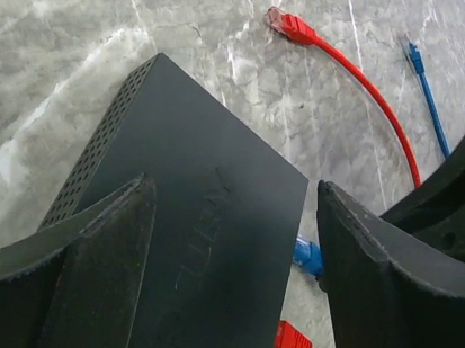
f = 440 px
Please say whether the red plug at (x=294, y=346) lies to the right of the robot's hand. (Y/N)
Y
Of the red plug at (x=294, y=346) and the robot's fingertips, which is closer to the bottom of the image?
the red plug at (x=294, y=346)
